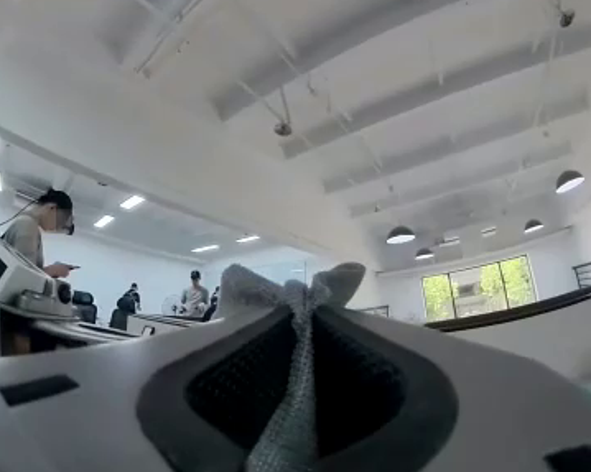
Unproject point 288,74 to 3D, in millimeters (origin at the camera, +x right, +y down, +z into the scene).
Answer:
(-89, -1771, 2368)

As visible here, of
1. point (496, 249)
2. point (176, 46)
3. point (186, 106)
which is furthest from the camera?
point (496, 249)

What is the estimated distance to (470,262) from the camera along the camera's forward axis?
5328 millimetres

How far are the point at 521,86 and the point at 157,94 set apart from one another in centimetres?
501.1

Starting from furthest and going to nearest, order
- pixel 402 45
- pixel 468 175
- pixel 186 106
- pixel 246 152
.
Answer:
1. pixel 468 175
2. pixel 246 152
3. pixel 186 106
4. pixel 402 45

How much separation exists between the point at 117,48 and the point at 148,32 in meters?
0.560

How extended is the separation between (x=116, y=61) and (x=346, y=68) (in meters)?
2.642

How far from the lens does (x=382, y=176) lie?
14.623 feet

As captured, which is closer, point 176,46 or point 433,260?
point 176,46

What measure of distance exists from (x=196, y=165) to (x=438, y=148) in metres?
4.027

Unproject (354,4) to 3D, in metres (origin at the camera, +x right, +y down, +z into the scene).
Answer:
(0.559, -2.174, 1.670)

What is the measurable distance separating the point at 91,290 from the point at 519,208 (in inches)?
386.99

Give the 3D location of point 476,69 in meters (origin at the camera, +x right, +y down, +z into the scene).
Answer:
(2.452, -2.110, 2.348)

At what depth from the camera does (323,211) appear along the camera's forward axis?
195.36 inches

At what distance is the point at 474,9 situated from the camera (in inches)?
60.77

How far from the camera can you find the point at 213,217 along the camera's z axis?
2.995 metres

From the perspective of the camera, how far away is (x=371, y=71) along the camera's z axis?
8.356 ft

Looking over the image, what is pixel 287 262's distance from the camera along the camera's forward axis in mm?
6060

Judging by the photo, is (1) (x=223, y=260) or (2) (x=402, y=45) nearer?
(2) (x=402, y=45)

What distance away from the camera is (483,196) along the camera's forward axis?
15.799 feet

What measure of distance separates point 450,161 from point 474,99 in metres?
1.473

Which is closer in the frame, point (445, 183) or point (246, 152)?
point (246, 152)

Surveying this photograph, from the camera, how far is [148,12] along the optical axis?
147.6cm
